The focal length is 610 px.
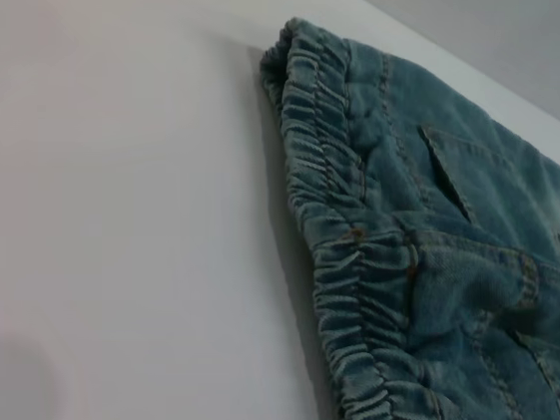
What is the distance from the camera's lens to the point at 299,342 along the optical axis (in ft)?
0.785

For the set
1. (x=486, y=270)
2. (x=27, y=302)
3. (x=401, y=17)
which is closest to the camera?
(x=27, y=302)

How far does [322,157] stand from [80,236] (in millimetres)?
124

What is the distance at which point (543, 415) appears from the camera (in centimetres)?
28.2

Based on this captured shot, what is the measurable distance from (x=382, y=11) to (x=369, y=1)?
1.7cm

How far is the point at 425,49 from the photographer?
557 millimetres

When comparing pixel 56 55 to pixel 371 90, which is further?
pixel 371 90

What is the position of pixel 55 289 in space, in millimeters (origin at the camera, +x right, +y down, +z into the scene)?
(-69, 25, 189)

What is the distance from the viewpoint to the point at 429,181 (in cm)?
36.4

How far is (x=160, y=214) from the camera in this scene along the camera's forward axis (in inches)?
9.13

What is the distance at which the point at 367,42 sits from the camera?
47.8cm

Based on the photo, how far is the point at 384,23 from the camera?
20.77 inches

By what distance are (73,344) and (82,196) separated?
5.6 centimetres

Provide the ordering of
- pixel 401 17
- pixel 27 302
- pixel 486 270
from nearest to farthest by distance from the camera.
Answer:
pixel 27 302
pixel 486 270
pixel 401 17

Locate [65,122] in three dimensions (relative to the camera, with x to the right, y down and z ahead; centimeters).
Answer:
(-8.0, -3.3, 23.0)

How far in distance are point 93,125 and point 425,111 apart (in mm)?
249

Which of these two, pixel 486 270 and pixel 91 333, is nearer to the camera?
pixel 91 333

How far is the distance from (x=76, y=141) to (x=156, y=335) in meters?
0.080

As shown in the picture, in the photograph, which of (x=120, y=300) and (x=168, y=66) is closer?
(x=120, y=300)

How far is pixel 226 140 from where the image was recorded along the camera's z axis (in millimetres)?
282

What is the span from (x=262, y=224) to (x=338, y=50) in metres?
0.116

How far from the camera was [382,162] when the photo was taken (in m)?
0.310

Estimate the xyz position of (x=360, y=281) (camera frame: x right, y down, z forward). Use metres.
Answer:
(0.033, 0.029, 0.246)
